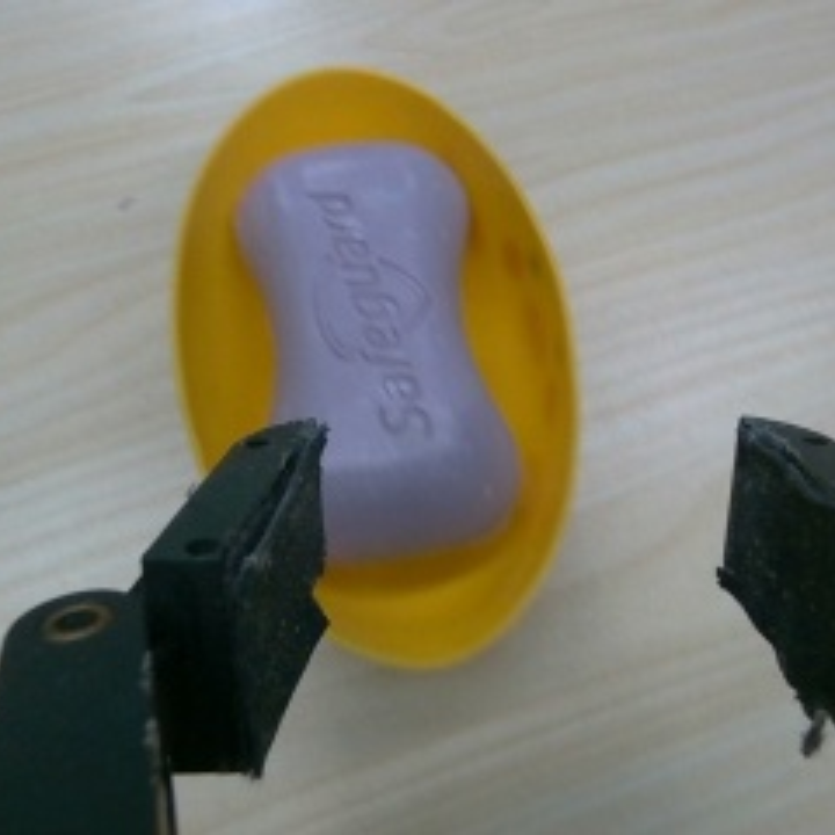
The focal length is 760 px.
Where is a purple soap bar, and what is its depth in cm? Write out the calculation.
Location: (349, 224)
Opposite edges: (337, 148), (417, 551)
Apparent size = √((417 - 337)² + (551 - 148)²) = 411 px
True size ≈ 8.5 cm
Distance from the camera = focal length × true size / apparent size = 760 × 8.5 / 411 = 15.7 cm
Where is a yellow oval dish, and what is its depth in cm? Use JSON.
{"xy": [422, 607], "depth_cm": 14.3}
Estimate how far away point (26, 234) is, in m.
0.21
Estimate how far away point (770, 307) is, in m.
0.22
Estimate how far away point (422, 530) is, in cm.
14.0
